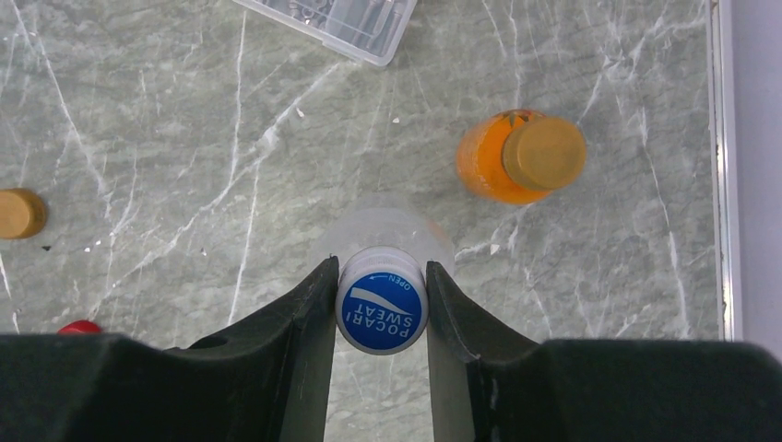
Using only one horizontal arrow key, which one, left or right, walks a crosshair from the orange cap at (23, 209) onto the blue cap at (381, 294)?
Right.
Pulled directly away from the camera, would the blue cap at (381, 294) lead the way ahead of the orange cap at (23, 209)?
No.
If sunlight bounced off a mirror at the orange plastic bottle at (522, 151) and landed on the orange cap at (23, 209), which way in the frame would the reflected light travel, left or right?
Left.
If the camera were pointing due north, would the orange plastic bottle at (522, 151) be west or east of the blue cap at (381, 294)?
East.
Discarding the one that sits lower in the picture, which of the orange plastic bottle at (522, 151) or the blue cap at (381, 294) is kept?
The orange plastic bottle.
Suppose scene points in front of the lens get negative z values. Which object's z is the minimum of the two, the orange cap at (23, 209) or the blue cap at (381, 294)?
The orange cap.
